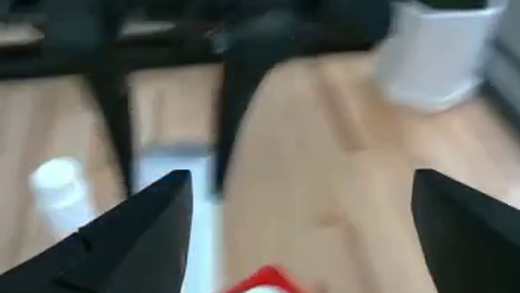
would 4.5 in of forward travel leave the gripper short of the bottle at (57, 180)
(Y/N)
Y
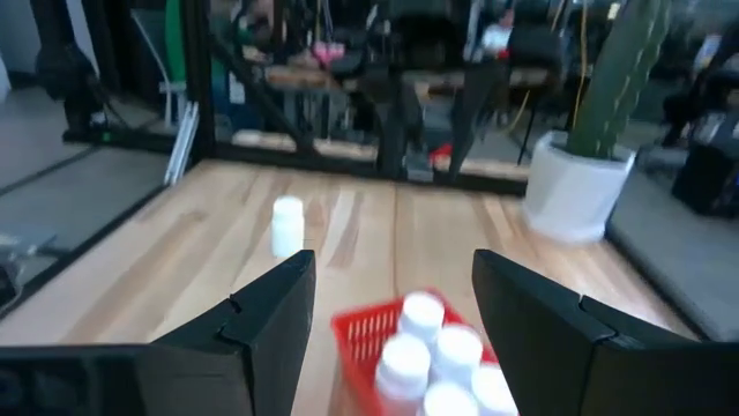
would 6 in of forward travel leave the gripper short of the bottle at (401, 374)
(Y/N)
N
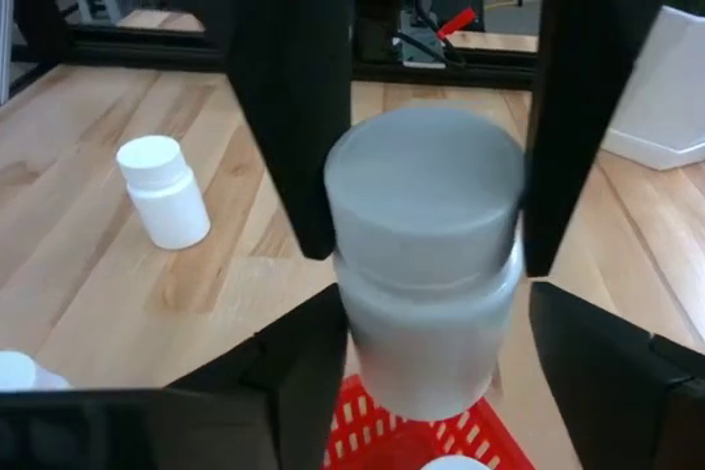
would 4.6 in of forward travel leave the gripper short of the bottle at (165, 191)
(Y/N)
Y
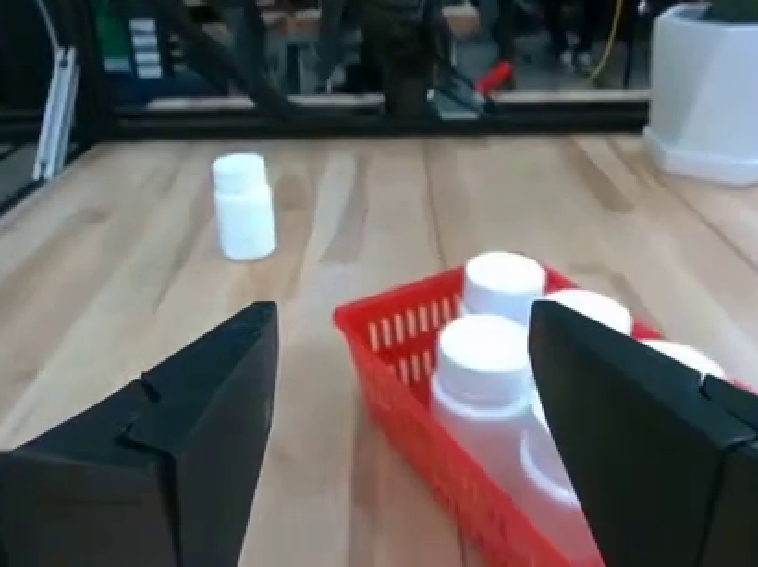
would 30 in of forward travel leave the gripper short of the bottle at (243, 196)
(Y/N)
N
